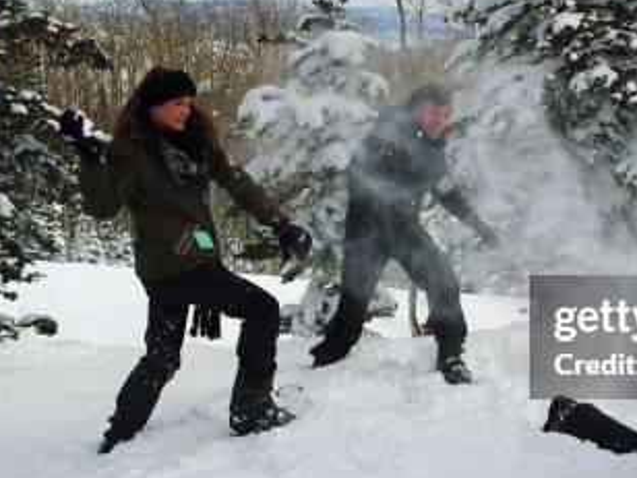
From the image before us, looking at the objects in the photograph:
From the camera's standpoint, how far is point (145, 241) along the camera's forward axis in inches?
170

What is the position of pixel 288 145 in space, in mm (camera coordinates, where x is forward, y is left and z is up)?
(9162, 338, 1089)

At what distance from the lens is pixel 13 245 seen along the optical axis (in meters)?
11.6

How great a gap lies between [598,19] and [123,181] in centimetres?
646

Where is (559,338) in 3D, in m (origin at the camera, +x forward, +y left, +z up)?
(5.53, -1.74, -0.72)

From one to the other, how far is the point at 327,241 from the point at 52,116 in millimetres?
4494

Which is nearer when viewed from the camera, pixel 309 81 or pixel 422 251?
pixel 422 251

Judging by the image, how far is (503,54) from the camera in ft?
32.9

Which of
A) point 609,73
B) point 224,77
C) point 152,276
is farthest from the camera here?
point 224,77

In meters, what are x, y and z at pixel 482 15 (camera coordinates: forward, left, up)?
(9.80, -2.12, 2.89)

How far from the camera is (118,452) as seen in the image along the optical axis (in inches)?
184

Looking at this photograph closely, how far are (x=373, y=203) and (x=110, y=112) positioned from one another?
116 ft

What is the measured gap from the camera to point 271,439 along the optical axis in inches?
174

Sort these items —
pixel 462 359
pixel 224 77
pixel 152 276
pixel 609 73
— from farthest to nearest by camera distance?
pixel 224 77
pixel 609 73
pixel 462 359
pixel 152 276

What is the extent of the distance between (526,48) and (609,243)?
270 cm

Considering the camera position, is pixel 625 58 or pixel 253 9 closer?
pixel 625 58

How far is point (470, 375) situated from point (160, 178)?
2.37 metres

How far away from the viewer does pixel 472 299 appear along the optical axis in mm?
22463

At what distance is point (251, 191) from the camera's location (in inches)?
188

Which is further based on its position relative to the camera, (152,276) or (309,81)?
(309,81)

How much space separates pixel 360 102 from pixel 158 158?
194 inches

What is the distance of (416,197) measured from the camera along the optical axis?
17.4 ft

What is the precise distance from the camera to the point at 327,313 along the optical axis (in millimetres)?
9963
